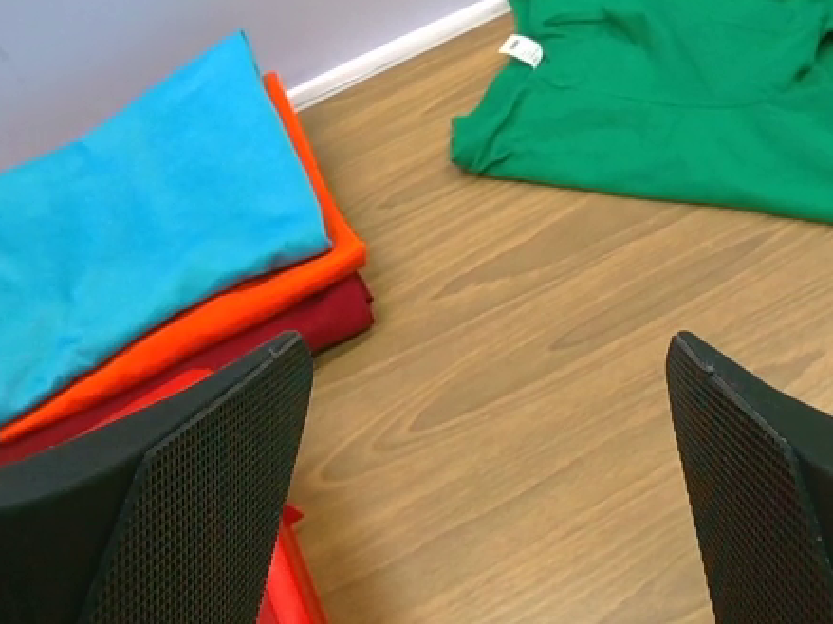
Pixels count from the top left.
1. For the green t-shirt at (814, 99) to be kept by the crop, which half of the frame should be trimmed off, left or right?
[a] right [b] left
[b]
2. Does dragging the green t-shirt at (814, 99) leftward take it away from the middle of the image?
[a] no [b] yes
[a]
